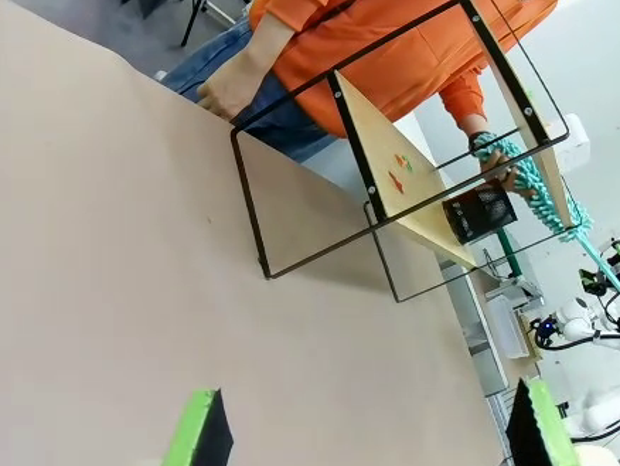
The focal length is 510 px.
Report the depth value at the spot at [40, 193]. Tell me briefly. I'd say 14.2 inches.
Is the spot at [542, 421] or the spot at [41, 84] the nearer one? Tell me briefly. The spot at [542, 421], I think.
I'm wondering how far the spot at [241, 327] is from the spot at [21, 393]. Tell me briefly. About 10.1 inches apart.
How far is the spot at [41, 84] located from the spot at [40, 193]? Tell me briefly. About 4.7 inches apart.
